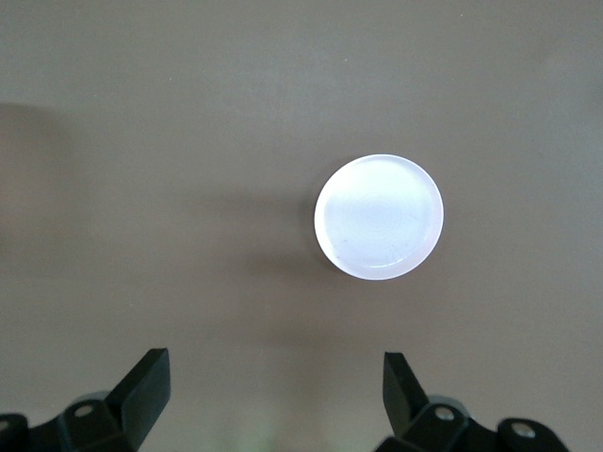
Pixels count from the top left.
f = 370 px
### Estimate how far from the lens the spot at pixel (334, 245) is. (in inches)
21.3 inches or so.

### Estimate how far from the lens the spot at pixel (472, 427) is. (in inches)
4.1 inches or so.

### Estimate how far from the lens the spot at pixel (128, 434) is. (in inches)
4.5 inches or so.

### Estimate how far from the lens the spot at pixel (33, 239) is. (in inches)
21.9 inches or so.

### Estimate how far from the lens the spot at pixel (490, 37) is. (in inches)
19.0 inches or so.

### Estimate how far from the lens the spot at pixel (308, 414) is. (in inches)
24.6 inches or so.

